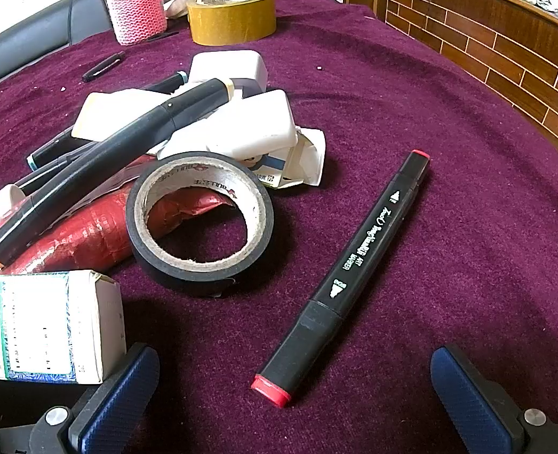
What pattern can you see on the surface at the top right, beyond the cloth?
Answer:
A brown brick pattern with light lines
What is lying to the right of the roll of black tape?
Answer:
A black marker with red ends is lying to the right of the black tape.
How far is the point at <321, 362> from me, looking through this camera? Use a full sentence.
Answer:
The point at <321, 362> appears at a camera distance of 10.8 cm.
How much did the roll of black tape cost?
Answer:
I can't tell what the black tape cost from this photo.
